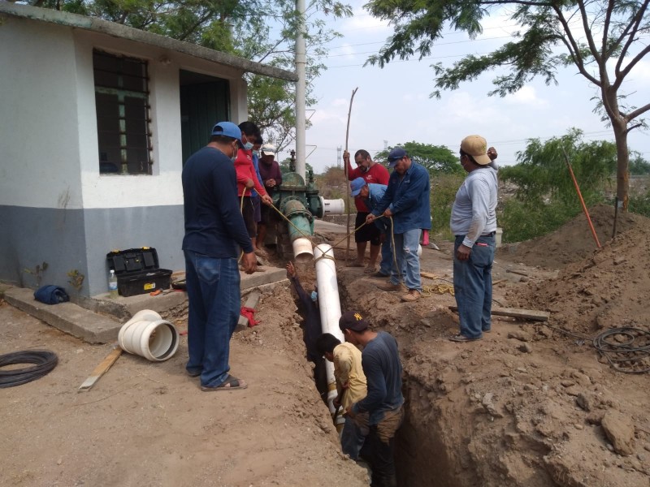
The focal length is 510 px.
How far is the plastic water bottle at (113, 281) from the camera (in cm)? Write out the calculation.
Edge pixels: (111, 269), (113, 296)
Actual span ≈ 30.4 cm
Span in the image = √((113 - 111)² + (296 - 269)²) = 27 px
Distance = focal length · actual span / span in the image = 510 · 30.4 / 27 = 574.2 cm
